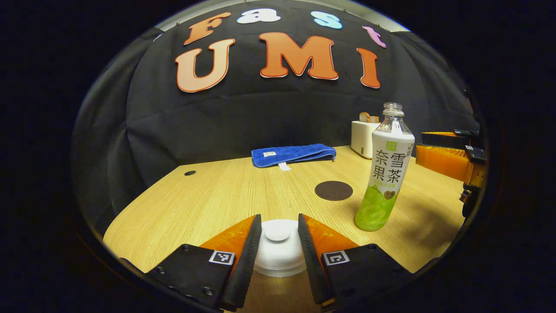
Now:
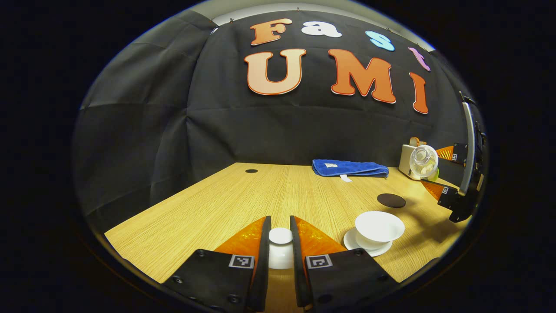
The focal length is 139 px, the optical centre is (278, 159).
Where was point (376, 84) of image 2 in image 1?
[314, 62]
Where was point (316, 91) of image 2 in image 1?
[246, 79]
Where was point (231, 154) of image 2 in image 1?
[173, 158]
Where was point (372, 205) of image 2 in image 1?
[305, 200]
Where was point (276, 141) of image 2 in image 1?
[210, 138]
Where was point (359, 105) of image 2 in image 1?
[295, 86]
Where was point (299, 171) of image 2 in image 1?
[237, 166]
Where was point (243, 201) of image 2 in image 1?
[172, 207]
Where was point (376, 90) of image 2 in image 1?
[314, 67]
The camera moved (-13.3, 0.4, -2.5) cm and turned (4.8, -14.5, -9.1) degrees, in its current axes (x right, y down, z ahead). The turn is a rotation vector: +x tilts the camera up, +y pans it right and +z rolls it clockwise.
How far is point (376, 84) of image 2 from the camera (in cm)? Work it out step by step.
Same point in image 1: (314, 62)
Lens distortion: too large to triangulate
Depth ≈ 45.2 cm
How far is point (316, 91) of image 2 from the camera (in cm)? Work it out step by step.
Same point in image 1: (246, 79)
Lens distortion: too large to triangulate
Depth ≈ 55.2 cm
